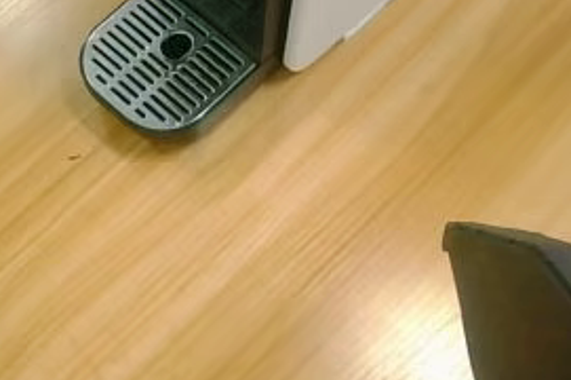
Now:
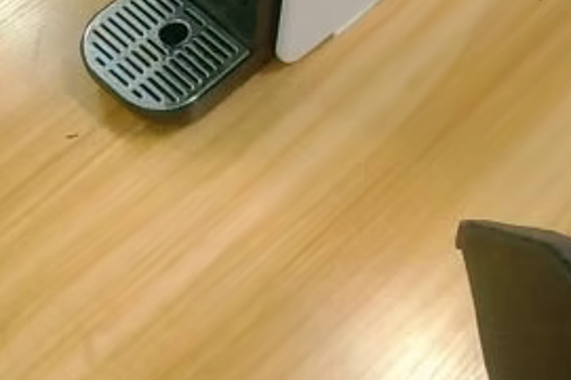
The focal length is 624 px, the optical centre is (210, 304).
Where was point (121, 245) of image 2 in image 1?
[129, 272]
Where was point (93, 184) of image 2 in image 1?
[99, 208]
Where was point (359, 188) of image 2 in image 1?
[373, 205]
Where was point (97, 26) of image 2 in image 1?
[97, 40]
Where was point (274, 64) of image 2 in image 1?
[282, 73]
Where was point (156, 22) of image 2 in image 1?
[158, 34]
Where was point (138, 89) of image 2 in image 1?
[140, 108]
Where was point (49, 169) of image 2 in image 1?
[53, 193]
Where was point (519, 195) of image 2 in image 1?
[540, 207]
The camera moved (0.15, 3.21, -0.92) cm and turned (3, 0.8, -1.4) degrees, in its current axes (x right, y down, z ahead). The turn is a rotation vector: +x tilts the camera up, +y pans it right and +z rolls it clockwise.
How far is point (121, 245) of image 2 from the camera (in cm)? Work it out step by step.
Same point in image 1: (129, 272)
Lens distortion: small
Without the rotation = (129, 272) rotated by (-3, -0.8, 1.4) degrees = (121, 303)
Parallax in y = 303 − 245 = 58 px
Pixels from centre = 303 − 304 = -1 px
Depth = (focal length × move down − pixels from centre × move ahead) / parallax = (624 × 3.21 − (-1) × (-0.92)) / 58 = (2003.04 − 0.92) / 58 = 2002.12 / 58 = 34.5 cm
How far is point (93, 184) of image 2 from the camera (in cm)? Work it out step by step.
Same point in image 1: (99, 208)
Lens distortion: small
Without the rotation = (99, 208) rotated by (-3, -0.8, 1.4) degrees = (93, 238)
Parallax in y = 238 − 184 = 54 px
Pixels from centre = 238 − 304 = -66 px
Depth = (focal length × move down − pixels from centre × move ahead) / parallax = (624 × 3.21 − (-66) × (-0.92)) / 54 = (2003.04 − 60.72) / 54 = 1942.32 / 54 = 36.0 cm
